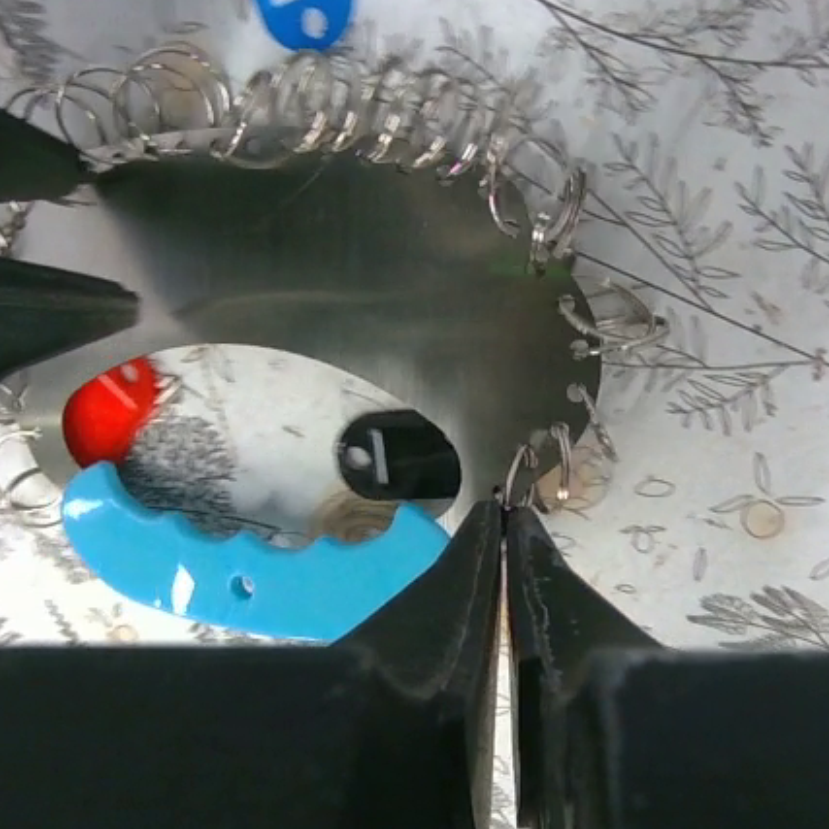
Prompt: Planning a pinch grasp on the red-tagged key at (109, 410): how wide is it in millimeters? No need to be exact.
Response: Approximately 18 mm.

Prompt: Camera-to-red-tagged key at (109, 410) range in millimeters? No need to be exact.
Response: Approximately 203 mm.

